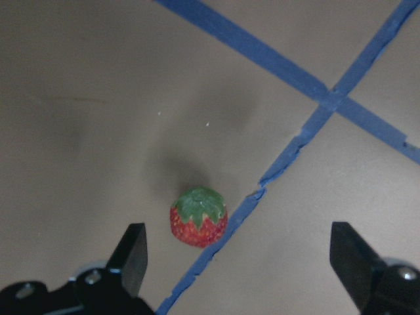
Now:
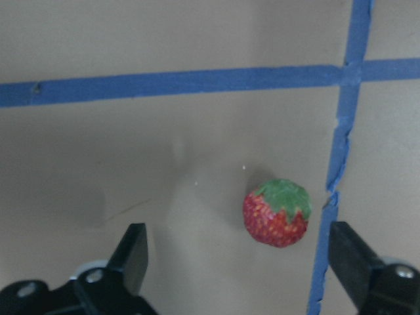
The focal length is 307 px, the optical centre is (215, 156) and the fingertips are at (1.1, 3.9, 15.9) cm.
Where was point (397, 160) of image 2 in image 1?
[321, 189]
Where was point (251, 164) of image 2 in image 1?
[215, 126]
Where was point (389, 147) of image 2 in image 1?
[322, 176]
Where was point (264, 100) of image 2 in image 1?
[258, 78]
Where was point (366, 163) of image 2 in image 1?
[299, 178]
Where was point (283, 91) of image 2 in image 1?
[277, 80]
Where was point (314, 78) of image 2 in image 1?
[305, 85]
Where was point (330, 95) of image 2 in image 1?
[308, 107]
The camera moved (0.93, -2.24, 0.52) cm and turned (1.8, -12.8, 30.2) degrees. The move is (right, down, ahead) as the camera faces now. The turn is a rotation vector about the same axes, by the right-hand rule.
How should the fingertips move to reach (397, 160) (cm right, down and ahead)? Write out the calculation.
Match in image 1: (321, 189)
Lens distortion: small
With the camera's turn undone = (321, 189) rotated by (-1.8, 12.8, -30.2) degrees = (408, 119)
Shift in y = 119 − 160 = -41 px
Pixels from centre = 119 − 156 = -37 px
Depth = (focal length × move down − pixels from centre × move ahead) / shift = (307 × (-2.24) − (-37) × 0.52) / (-41) = (-687.68 − (-19.24)) / (-41) = -668.44 / (-41) = 16.3 cm
Right of the camera = (x − centre x) × depth / focal length = (397 − 215) × 16.3 / 307 = 9.7 cm
Down from the camera = (y − centre y) × depth / focal length = (160 − 156) × 16.3 / 307 = 0.2 cm
Offset = (right, down, depth) − fingertips = (9.7, 0.2, 16.3) − (1.1, 3.9, 15.9) = (8.6, -3.7, 0.4) cm
Between the fingers? no
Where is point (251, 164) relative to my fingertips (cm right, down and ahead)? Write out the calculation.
Match in image 1: (215, 126)
Lens distortion: small
With the camera's turn undone = (215, 126) rotated by (-1.8, 12.8, -30.2) degrees = (268, 121)
Shift in y = 121 − 164 = -43 px
Pixels from centre = 121 − 156 = -35 px
Depth = (focal length × move down − pixels from centre × move ahead) / shift = (307 × (-2.24) − (-35) × 0.52) / (-43) = (-687.68 − (-18.2)) / (-43) = -669.48 / (-43) = 15.6 cm
Right of the camera = (x − centre x) × depth / focal length = (251 − 215) × 15.6 / 307 = 1.8 cm
Down from the camera = (y − centre y) × depth / focal length = (164 − 156) × 15.6 / 307 = 0.4 cm
Offset = (right, down, depth) − fingertips = (1.8, 0.4, 15.6) − (1.1, 3.9, 15.9) = (0.7, -3.5, -0.3) cm
Between the fingers? no
